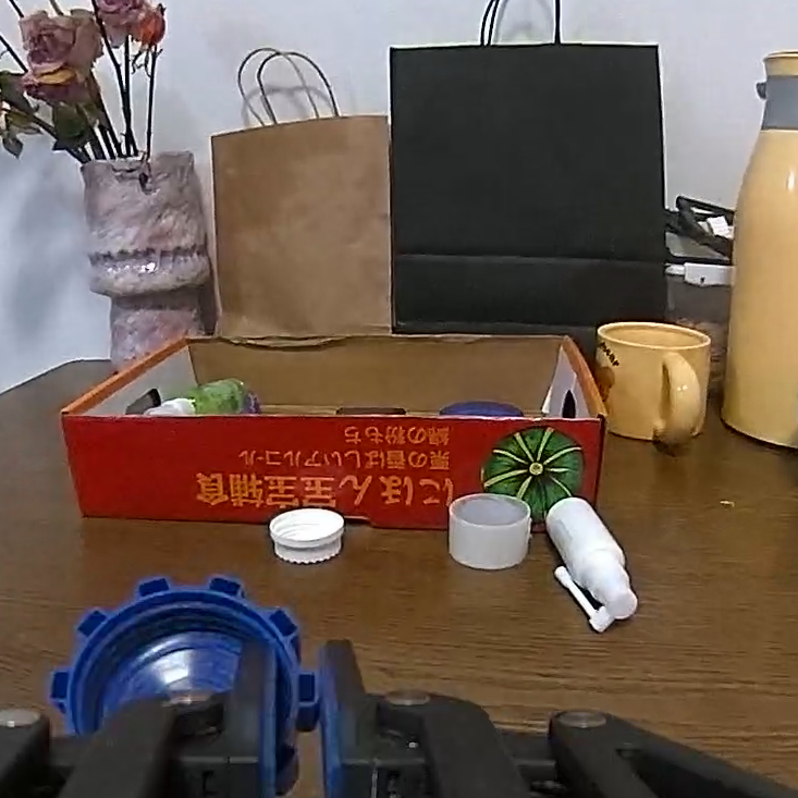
1. I need to know which of the small white spray bottle located at (593,561) and the brown paper bag located at (299,223) is farther from the camera.
brown paper bag
2. I need to know which of the yellow mug located at (653,381) and the mottled pink vase located at (149,256) is farther from the camera.
mottled pink vase
3. I need to know which of the pale grey cap located at (490,530) and the black paper bag located at (528,185) is farther from the camera.
black paper bag
4. I need to know which of the blue toothed lid located at (163,648) and the white screw cap located at (307,536) is farther from the camera.
white screw cap
5. 10cm: is the pale grey cap located at (490,530) wider than that? True or false?
false
